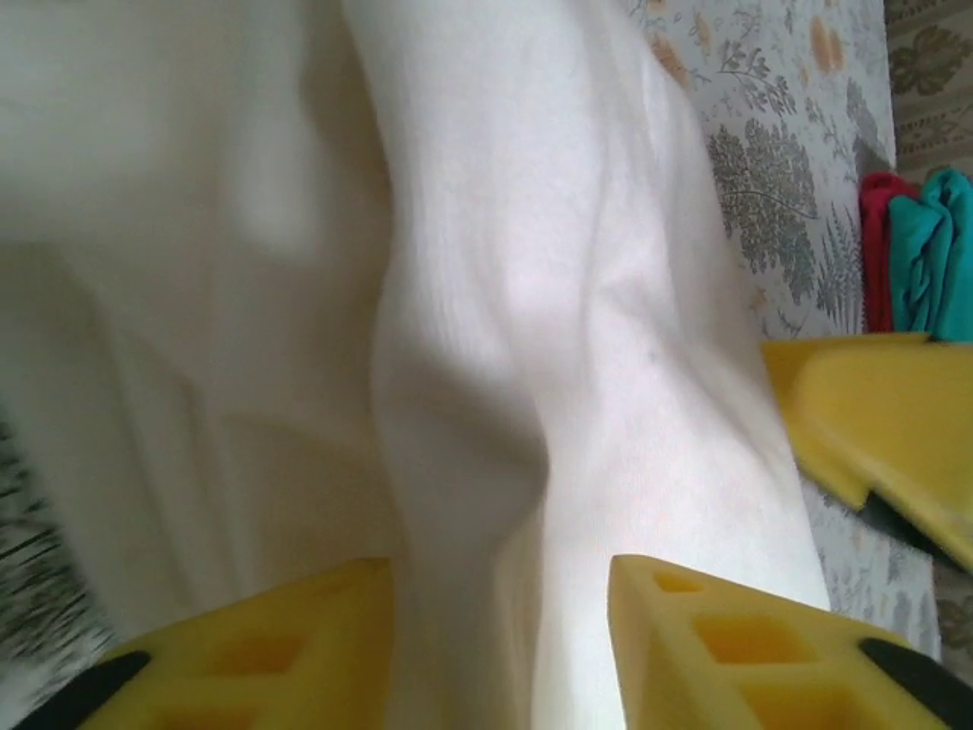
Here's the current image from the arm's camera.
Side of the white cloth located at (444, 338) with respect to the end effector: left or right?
Left
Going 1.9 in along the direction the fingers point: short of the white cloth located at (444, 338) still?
No
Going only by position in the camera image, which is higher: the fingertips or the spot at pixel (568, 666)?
The fingertips
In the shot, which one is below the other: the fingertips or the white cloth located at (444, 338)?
The fingertips
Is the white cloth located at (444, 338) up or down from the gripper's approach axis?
Up
